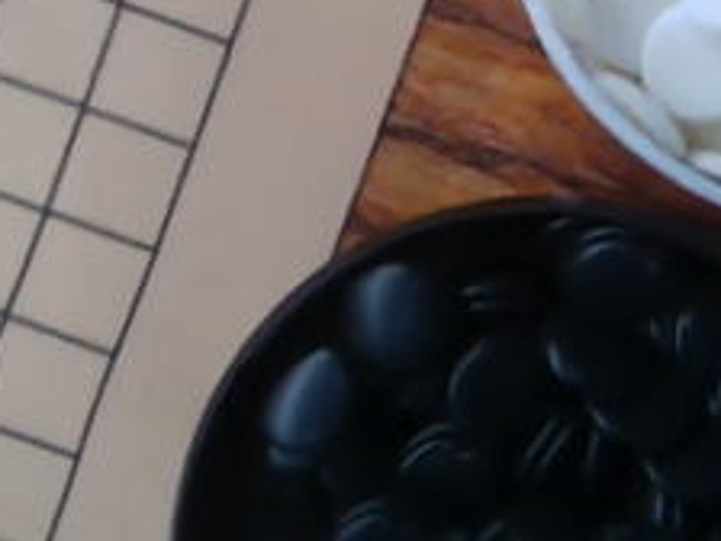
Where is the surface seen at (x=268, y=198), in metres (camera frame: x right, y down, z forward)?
(-0.018, -0.015, 0.300)

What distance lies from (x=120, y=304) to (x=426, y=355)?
7.8cm

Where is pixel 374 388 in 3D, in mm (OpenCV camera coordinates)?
(3, 21, 259)

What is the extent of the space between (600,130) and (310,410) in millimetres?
82

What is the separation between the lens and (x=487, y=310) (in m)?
0.255

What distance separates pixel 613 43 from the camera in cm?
25.0

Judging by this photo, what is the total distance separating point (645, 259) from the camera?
0.248 metres

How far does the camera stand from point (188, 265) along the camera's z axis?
30.4 centimetres

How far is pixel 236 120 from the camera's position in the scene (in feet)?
0.982

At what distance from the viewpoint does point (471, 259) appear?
0.829 ft

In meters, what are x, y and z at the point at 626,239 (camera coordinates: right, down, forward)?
(0.045, -0.005, 0.247)

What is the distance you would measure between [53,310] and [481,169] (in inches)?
3.61

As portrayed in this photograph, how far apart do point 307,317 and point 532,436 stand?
4.5cm

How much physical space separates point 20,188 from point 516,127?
0.101m

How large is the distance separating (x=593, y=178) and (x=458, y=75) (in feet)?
0.113

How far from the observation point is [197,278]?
30.4 cm

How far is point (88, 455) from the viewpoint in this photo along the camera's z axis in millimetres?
311

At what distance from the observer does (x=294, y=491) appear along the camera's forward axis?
26.5 centimetres
